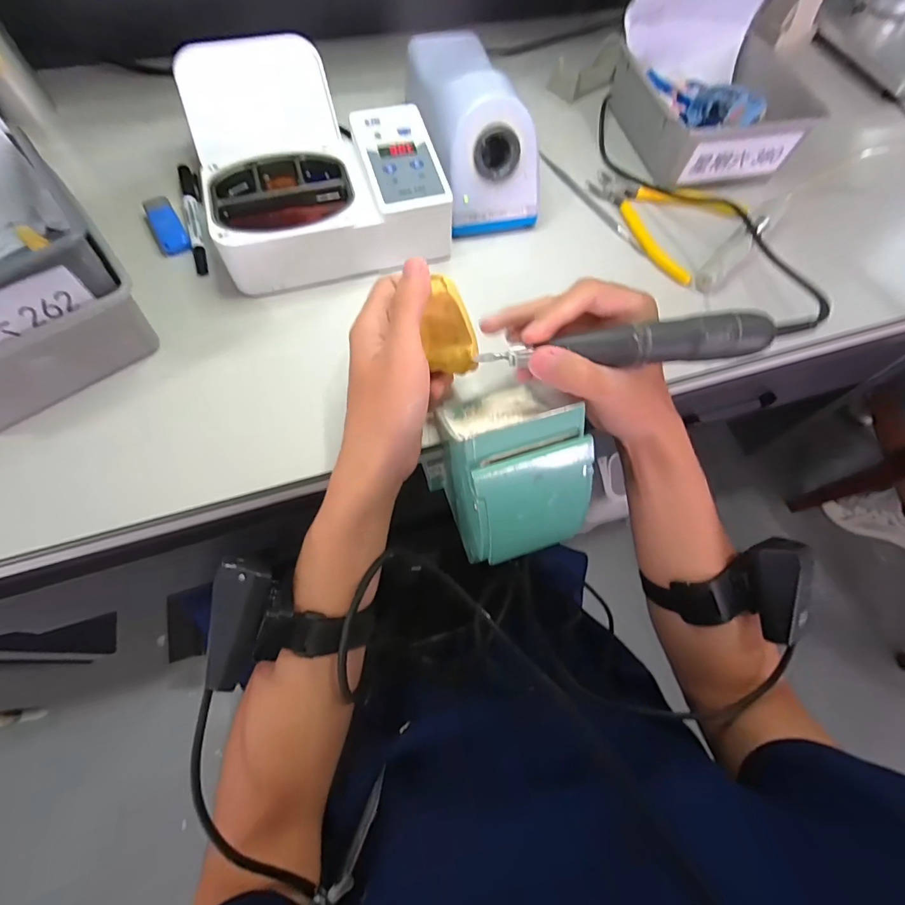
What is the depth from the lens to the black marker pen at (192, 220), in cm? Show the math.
Opposite edges: (186, 165), (201, 276)
Real size parallel to the image plane ≈ 10.2 cm
Size in pixels = √((201 − 186)² + (276 − 165)²) = 112 px
Focal length ≈ 440 px
Distance = focal length × real size ÷ size in pixels = 440 × 10.2 ÷ 112 = 40.1 cm
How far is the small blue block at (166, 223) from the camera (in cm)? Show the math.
Opposite edges: (152, 198), (179, 254)
Real size parallel to the image plane ≈ 5.5 cm
Size in pixels = √((179 − 152)² + (254 − 198)²) = 62 px
Distance = focal length × real size ÷ size in pixels = 440 × 5.5 ÷ 62 = 39.0 cm
